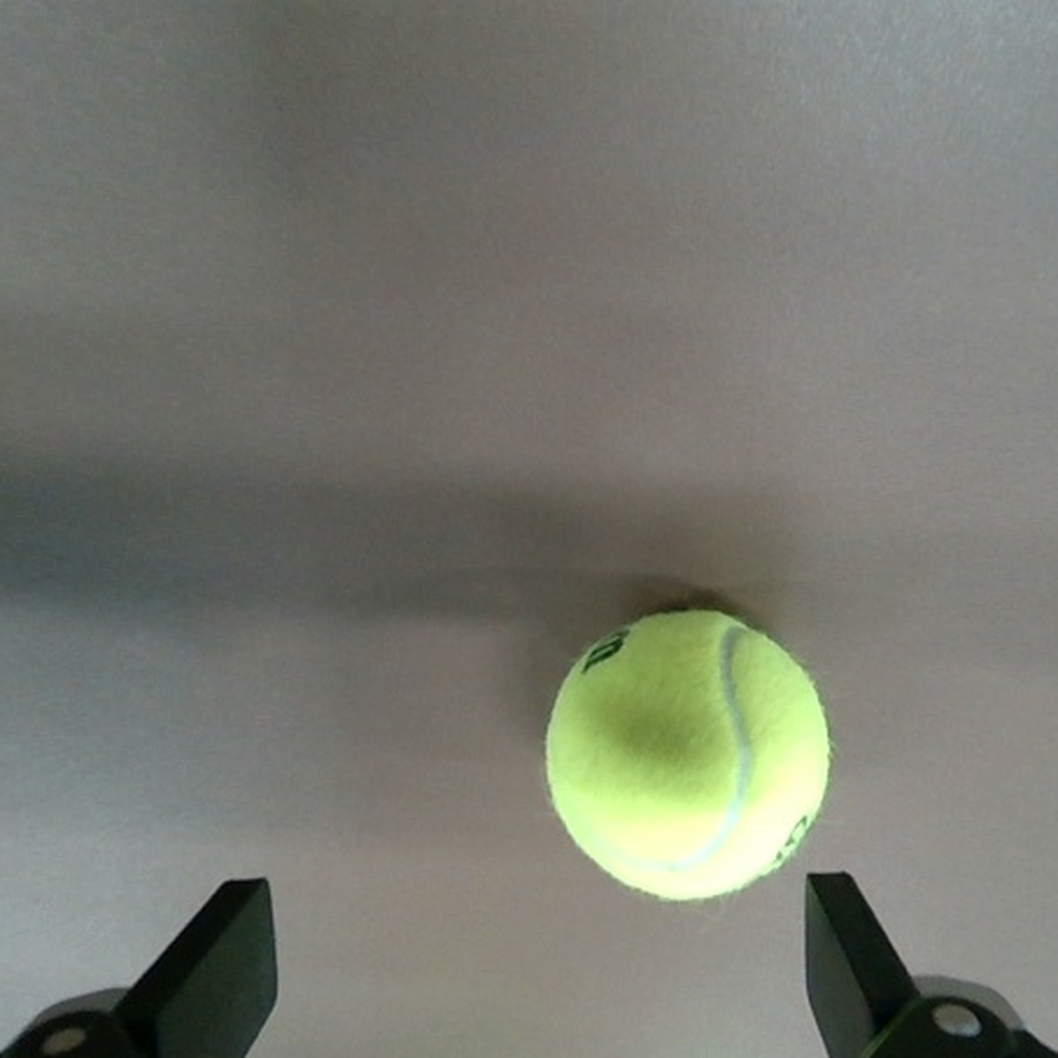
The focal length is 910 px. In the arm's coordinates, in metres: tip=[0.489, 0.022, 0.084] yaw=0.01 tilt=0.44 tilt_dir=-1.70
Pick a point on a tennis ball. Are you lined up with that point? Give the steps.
Tennis ball: at (688, 753)
Spot straight below the gripper: (562, 725)
Gap right in the image ~ 0.027 m
Gap up in the image ~ 0.005 m, after correcting for the viewing angle (in raw pixels, the point is below the landing spot)
Image right, in the arm's axes = (cos(yaw), sin(yaw)) = (cos(0.01), sin(0.01)) = (1.000, 0.010)
Image up, in the arm's axes = (-sin(yaw), cos(yaw)) = (-0.010, 1.000)
Move = gap right * image right + gap up * image up = 0.027 * (1.000, 0.010) + 0.005 * (-0.010, 1.000) = (0.027, 0.005) m
Target = tip + move = (0.489, 0.022) + (0.027, 0.005) = (0.516, 0.027) m
Distance to move = sqrt(0.027**2 + 0.005**2) = 0.027 m
Lined up (within 0.02 m)? 0.027 >= 0.02, so no
